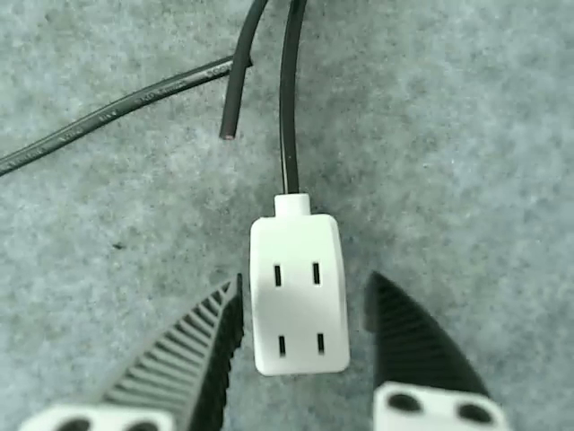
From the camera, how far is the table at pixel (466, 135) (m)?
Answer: ~0.152 m
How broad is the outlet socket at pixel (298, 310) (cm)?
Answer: ~3.0 cm
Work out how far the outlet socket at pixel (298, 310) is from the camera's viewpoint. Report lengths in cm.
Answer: ~12.7 cm
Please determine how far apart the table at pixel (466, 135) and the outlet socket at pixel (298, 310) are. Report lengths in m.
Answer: ~0.091 m
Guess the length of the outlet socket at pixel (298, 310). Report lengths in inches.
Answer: ~2.2 in
